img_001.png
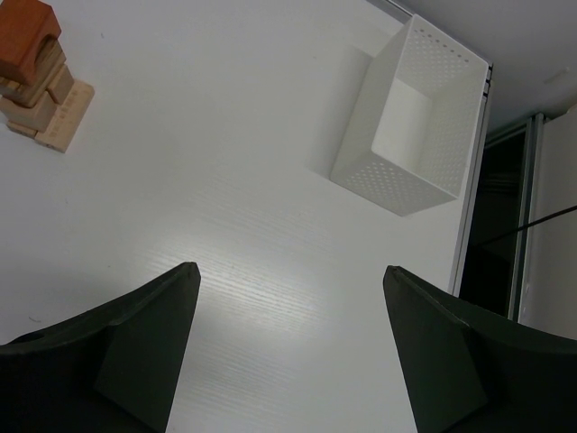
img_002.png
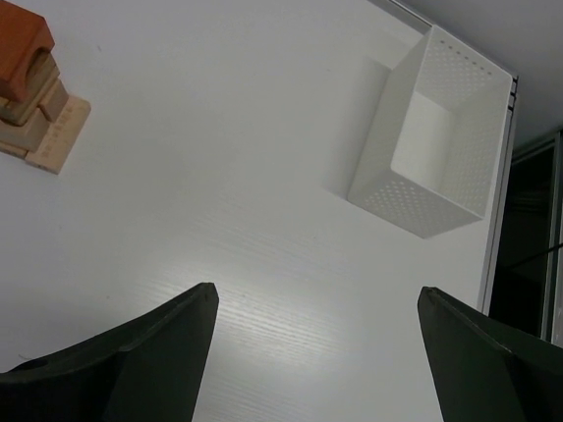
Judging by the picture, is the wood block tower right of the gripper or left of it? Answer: left
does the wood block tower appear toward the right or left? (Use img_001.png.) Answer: left
